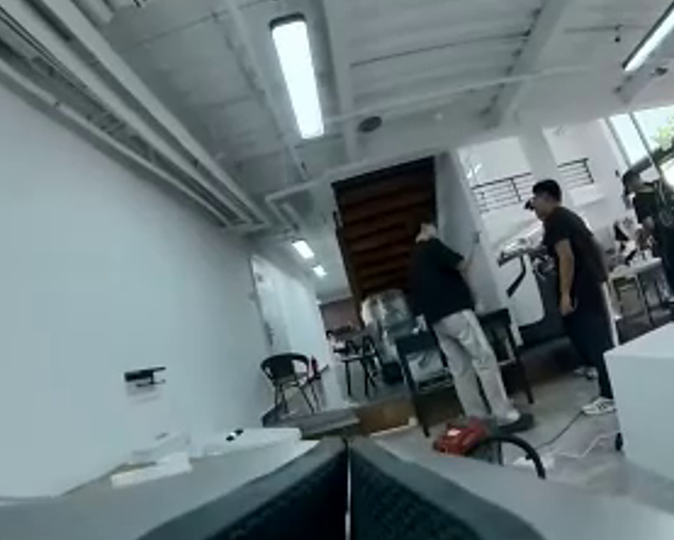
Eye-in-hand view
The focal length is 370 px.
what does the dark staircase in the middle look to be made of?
It looks like it's made of dark brown wood.
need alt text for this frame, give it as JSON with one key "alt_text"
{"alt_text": "Tilted wrist-camera view of a white-walled room with people in dark shirts standing near a dark staircase"}
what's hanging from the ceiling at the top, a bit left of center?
a lit tube light fixture
Depth to the surface at <273, 261>, please. Round it.
5.5 metres
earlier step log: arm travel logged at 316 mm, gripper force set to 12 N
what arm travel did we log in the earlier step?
The logged arm travel was 316 mm.
Could you estimate how far the surface at <278, 419> is from the camera? Round it.
3.8 metres
depth from camera for the red vacuum cleaner at <480, 436>
Round it.
1.5 metres
Guess how far the surface at <519, 42> is from the lens. Round it.
2.6 metres
